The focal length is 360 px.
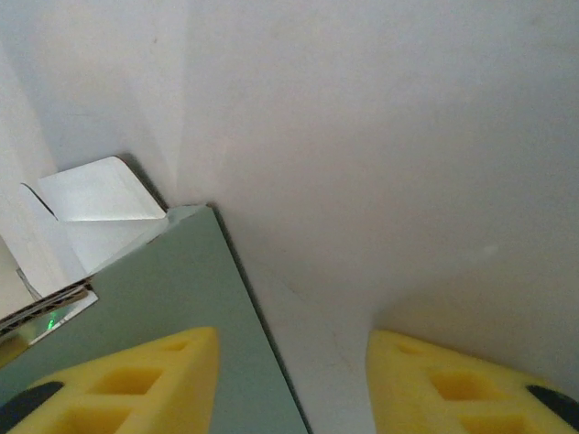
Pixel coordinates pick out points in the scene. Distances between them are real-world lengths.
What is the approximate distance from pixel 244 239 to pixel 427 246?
0.06 m

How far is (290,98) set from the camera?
2.99 inches

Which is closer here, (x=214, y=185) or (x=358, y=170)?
(x=358, y=170)

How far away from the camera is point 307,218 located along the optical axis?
8.9 centimetres

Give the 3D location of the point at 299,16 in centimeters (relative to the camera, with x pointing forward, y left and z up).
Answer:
(6.6, -0.2, 3.7)

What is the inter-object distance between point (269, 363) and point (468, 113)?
107 millimetres

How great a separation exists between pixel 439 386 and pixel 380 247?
30 millimetres

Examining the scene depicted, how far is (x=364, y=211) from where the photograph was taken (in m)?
0.08

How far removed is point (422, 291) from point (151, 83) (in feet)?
0.30

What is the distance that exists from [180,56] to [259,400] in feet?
0.37

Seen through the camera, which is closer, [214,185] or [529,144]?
[529,144]

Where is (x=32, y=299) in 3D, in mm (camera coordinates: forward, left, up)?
(636, 461, -149)

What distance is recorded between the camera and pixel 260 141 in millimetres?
87

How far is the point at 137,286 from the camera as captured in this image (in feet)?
0.30

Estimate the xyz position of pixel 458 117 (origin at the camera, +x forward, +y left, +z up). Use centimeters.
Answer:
(5.7, -2.7, 1.6)

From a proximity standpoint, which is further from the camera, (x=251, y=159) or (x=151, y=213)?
(x=151, y=213)

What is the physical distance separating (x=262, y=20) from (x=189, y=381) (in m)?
0.07

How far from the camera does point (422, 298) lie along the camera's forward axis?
7.8 centimetres

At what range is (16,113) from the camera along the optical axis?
205mm

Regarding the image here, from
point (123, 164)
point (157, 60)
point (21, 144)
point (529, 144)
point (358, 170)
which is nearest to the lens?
point (529, 144)

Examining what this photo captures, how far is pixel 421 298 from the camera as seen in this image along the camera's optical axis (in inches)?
3.06

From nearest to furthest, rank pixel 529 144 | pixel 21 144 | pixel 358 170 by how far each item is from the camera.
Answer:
pixel 529 144, pixel 358 170, pixel 21 144

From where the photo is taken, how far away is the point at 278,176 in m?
0.09
